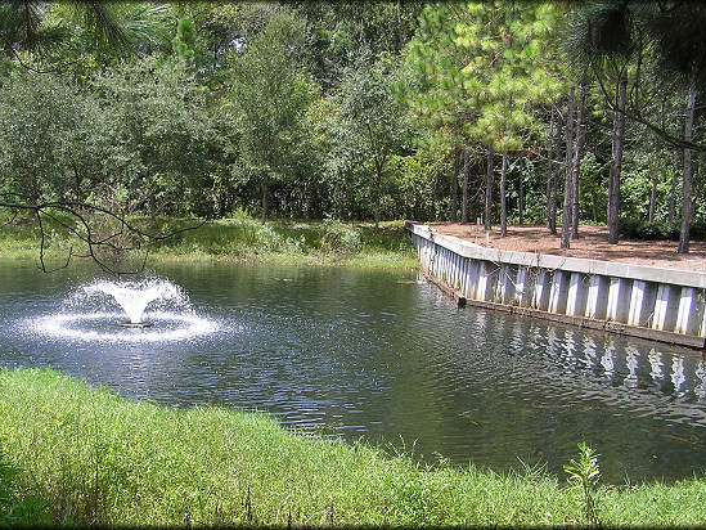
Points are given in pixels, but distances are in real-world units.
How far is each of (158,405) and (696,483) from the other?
23.8 ft

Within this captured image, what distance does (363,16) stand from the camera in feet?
157

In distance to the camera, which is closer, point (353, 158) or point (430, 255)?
point (430, 255)

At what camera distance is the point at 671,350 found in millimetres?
16651

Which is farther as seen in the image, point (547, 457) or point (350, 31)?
point (350, 31)

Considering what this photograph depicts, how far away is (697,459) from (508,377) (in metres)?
4.58

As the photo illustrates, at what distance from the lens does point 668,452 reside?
10.0 metres

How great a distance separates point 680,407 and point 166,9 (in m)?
10.4

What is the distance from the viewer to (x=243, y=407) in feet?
37.5

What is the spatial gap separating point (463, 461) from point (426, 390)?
135 inches

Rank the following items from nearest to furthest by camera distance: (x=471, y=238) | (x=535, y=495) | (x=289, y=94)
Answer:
(x=535, y=495) → (x=471, y=238) → (x=289, y=94)

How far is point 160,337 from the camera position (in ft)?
53.3

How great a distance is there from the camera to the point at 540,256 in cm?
2089

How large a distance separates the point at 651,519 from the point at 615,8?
4.34 metres

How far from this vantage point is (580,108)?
78.4ft

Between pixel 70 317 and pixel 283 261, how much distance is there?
15712 mm

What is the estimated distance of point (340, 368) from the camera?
14225 millimetres

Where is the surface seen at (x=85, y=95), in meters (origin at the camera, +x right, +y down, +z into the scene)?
(-13.96, -8.82, 38.43)

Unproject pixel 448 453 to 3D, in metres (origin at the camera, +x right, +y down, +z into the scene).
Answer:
(1.25, 2.47, 9.71)

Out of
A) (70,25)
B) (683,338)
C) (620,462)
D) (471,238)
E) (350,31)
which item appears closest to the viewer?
(70,25)

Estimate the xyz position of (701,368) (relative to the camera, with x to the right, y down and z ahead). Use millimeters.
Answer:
(7062, 2098, 15080)

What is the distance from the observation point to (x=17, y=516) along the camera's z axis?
5.30 metres

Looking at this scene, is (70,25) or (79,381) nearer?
(70,25)
